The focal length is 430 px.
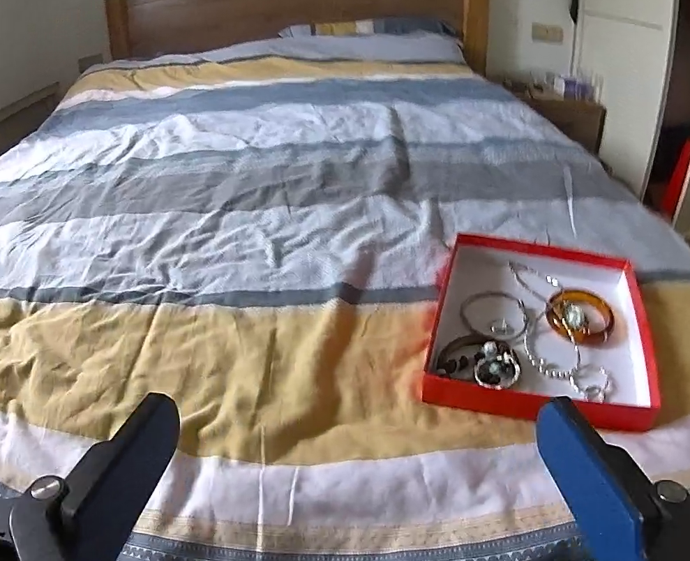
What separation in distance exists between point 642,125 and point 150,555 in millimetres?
1830

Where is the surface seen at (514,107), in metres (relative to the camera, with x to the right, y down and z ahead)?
(0.438, -0.449, 0.994)

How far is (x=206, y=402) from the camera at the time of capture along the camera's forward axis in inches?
13.69

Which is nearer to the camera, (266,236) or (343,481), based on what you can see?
(343,481)

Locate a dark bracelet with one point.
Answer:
(472,354)

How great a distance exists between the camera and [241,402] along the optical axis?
34.1 centimetres

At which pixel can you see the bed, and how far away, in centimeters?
(280,231), 55.3 centimeters

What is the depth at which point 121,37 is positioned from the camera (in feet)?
5.61

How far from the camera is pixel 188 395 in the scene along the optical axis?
35.4cm

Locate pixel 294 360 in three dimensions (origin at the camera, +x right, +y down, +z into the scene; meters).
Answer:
(-0.045, 0.071, 0.379)

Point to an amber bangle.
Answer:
(585, 319)

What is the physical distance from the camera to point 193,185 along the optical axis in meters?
0.68

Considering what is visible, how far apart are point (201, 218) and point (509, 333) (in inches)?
17.29

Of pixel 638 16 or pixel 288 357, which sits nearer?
pixel 288 357

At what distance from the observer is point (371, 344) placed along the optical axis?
0.39 m

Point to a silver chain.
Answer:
(554,358)

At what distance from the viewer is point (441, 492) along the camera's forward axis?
0.27 m

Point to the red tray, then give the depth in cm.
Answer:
(647,358), 31.5 cm

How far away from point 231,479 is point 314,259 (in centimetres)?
27.5

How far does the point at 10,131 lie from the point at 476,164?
217.1cm

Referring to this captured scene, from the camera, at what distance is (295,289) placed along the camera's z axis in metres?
0.46

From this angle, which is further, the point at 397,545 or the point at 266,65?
the point at 266,65

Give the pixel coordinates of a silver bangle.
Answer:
[488, 306]
